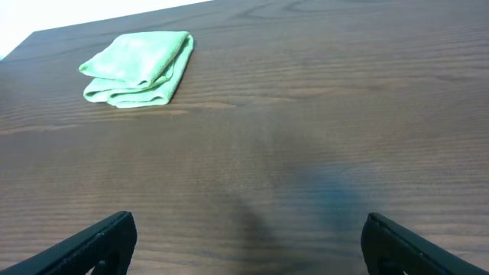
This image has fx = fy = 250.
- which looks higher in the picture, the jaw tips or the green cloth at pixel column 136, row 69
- the green cloth at pixel column 136, row 69
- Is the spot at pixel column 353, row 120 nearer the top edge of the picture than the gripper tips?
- yes
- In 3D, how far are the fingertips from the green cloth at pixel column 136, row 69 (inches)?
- roughly 13.0 inches
